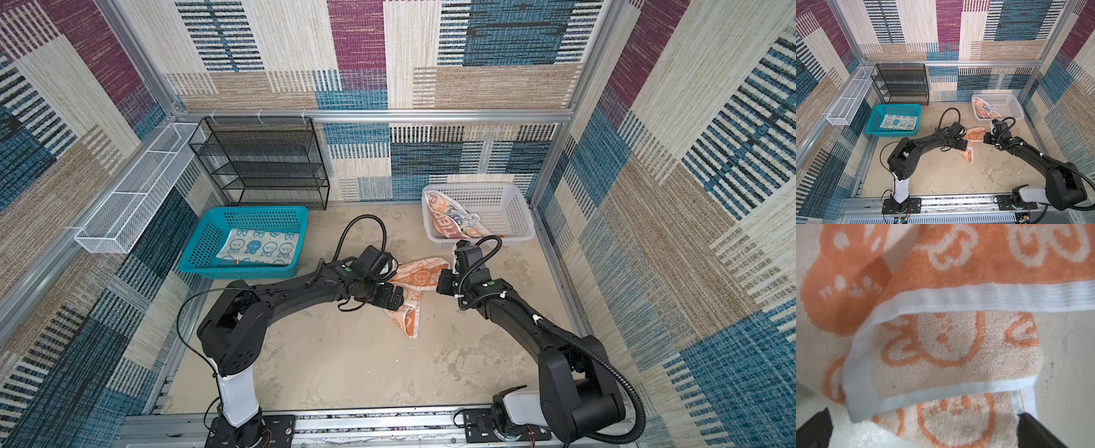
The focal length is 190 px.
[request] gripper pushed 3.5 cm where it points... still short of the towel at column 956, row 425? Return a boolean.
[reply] false
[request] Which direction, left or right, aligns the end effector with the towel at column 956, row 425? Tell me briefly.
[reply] The answer is right.
